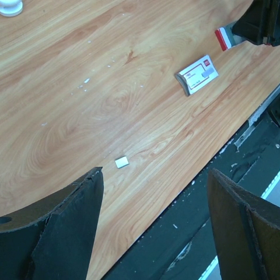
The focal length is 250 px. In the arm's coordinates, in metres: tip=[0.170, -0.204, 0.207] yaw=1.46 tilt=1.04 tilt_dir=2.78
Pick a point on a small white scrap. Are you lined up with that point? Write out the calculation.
Small white scrap: pixel (121, 162)
Going straight down, the gripper lands at: (94, 168)
Offset right in the picture ≈ 0.037 m
Offset up in the picture ≈ 0.009 m
Picture right, in the arm's axes = (cos(yaw), sin(yaw)) = (cos(1.46), sin(1.46)) = (0.111, 0.994)
Picture up, in the arm's axes = (-sin(yaw), cos(yaw)) = (-0.994, 0.111)
Move = offset right × picture right + offset up × picture up = 0.037 × (0.111, 0.994) + 0.009 × (-0.994, 0.111) = (-0.005, 0.038) m
Goal = tip + move = (0.170, -0.204) + (-0.005, 0.038) = (0.165, -0.166) m
Length of the move = √((-0.005)² + 0.038²) = 0.038 m
Lined up (within 0.02 m)? 0.038 ≥ 0.02, so no
